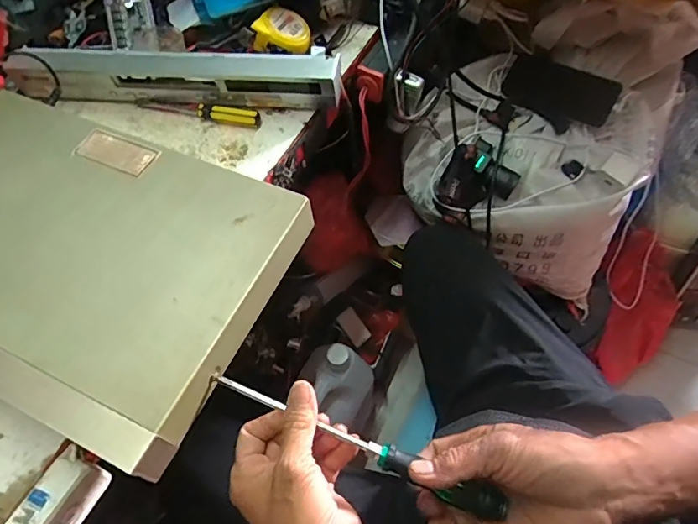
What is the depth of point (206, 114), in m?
0.578
